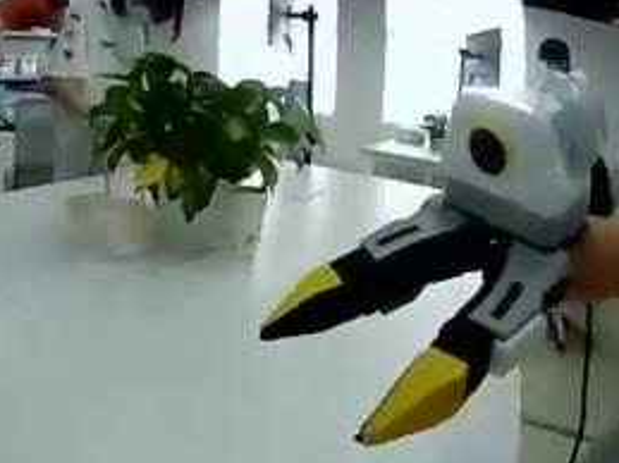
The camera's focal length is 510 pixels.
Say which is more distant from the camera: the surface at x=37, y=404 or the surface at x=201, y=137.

The surface at x=201, y=137

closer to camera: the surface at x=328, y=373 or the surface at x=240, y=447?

The surface at x=240, y=447

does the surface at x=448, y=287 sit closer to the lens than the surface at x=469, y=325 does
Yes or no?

No

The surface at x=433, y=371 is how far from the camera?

20.9cm

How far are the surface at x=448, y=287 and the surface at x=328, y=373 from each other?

38.9cm

